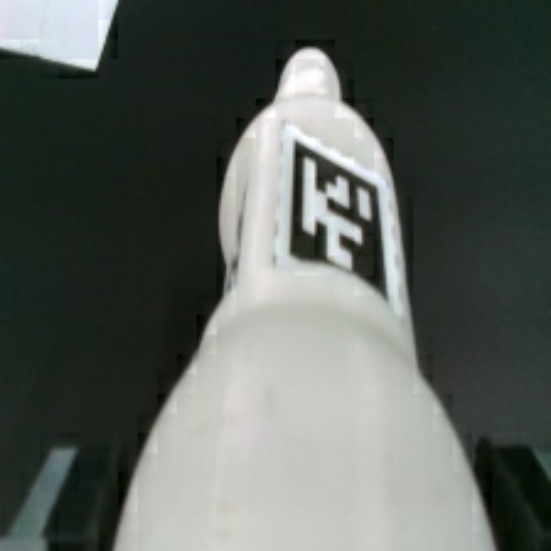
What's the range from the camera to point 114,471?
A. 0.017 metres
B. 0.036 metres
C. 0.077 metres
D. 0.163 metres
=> C
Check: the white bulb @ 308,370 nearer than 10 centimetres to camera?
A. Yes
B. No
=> A
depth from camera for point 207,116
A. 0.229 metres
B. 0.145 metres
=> B
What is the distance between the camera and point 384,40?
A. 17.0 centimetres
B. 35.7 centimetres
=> A
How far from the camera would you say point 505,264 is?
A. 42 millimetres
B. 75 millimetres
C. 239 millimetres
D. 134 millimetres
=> D
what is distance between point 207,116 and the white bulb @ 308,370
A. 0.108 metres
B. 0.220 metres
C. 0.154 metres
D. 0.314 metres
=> A
